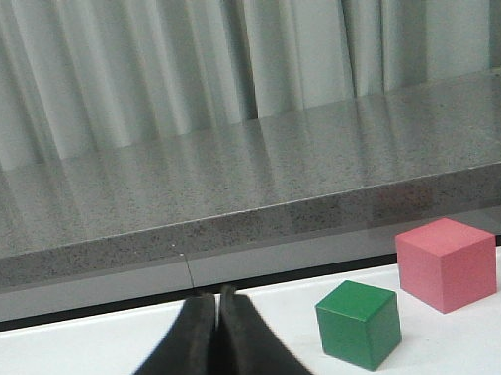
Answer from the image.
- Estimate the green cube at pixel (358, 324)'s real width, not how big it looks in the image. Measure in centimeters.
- 7.4cm.
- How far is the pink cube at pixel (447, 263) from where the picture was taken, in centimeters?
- 43.2cm.
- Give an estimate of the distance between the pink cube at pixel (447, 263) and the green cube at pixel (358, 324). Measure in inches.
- 4.4in.
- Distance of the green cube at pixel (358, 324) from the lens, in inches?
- 15.3in.
